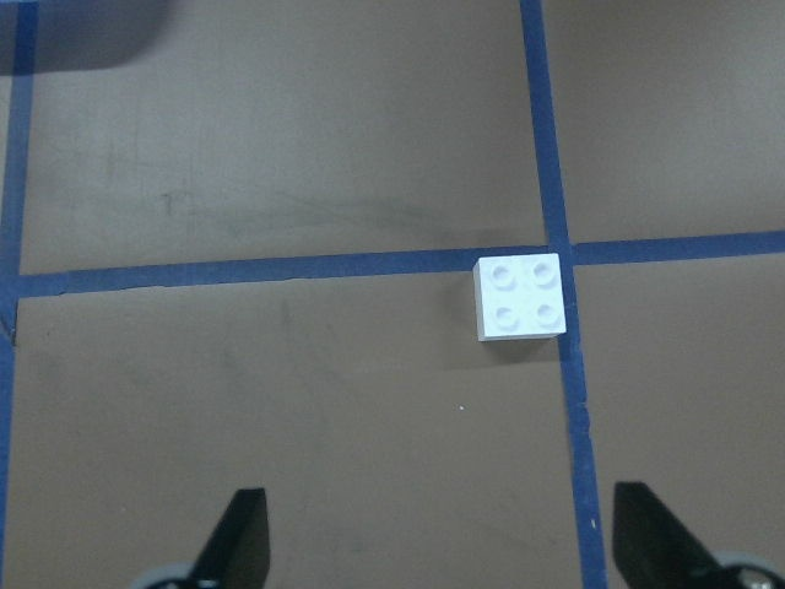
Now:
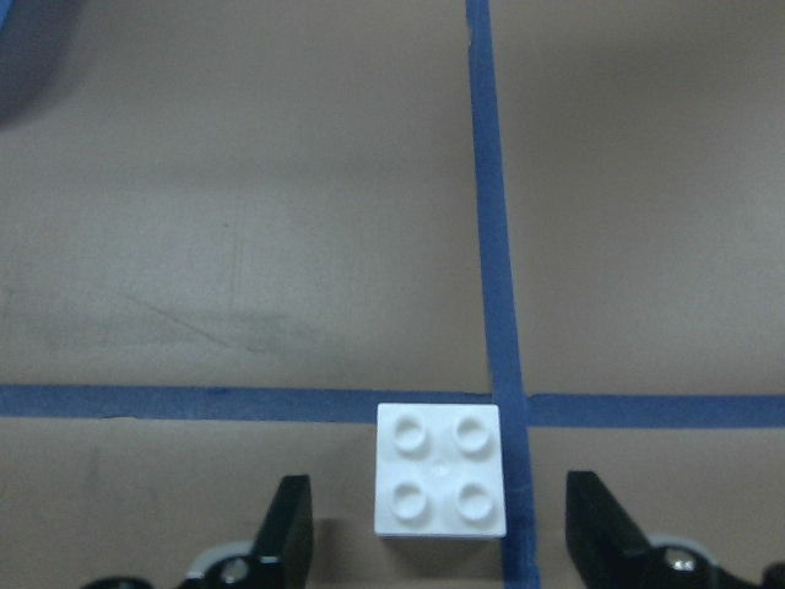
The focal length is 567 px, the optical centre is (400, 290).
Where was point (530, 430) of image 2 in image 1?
[575, 267]
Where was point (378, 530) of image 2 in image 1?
[487, 335]
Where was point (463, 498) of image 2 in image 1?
[539, 313]
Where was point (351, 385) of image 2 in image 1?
[450, 246]
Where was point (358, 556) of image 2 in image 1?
[468, 353]
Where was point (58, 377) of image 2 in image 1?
[244, 254]
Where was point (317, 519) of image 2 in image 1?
[437, 332]
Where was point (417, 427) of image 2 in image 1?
[507, 271]
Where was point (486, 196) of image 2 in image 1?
[536, 94]
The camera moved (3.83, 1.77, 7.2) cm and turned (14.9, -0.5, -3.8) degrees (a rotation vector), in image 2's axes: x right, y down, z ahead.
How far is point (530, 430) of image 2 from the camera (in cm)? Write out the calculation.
In image 1: (575, 267)
Lens distortion: small
Without the rotation = (575, 267) rotated by (-14.9, 0.5, 3.8) degrees = (581, 429)
Disparity in x = 581 − 530 = 51 px
Pixels from centre = 581 − 400 = 181 px
Depth = (focal length × move right − pixels from centre × move ahead) ÷ disparity = (567 × 3.83 − 181 × 7.2) ÷ 51 = (2171.61 − 1303.2) ÷ 51 = 868.41 ÷ 51 = 17.0 cm
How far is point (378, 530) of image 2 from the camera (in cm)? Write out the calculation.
In image 1: (487, 335)
Lens distortion: small
Without the rotation = (487, 335) rotated by (-14.9, 0.5, 3.8) degrees = (489, 497)
Disparity in x = 489 − 378 = 111 px
Pixels from centre = 489 − 400 = 89 px
Depth = (focal length × move right − pixels from centre × move ahead) ÷ disparity = (567 × 3.83 − 89 × 7.2) ÷ 111 = (2171.61 − 640.8) ÷ 111 = 1530.81 ÷ 111 = 13.8 cm
